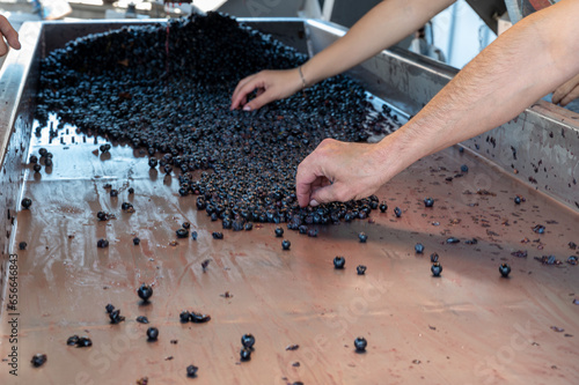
1. What's the depth of the pile of dark grapes in this frame?
1.5 m
